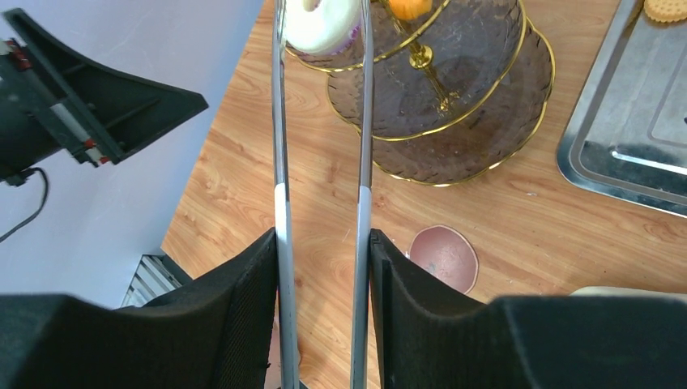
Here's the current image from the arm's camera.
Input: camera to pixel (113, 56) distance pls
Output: Pixel (113, 56) sits about 56.2 cm away.
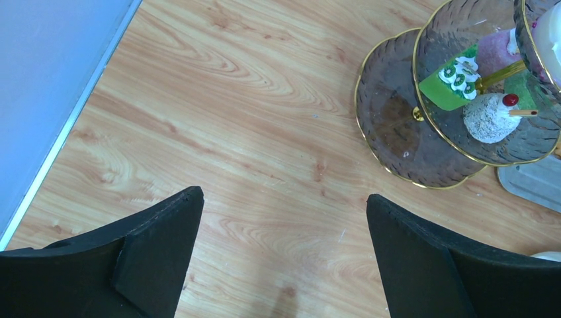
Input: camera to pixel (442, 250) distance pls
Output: Pixel (442, 250) sits about 7.7 cm away.
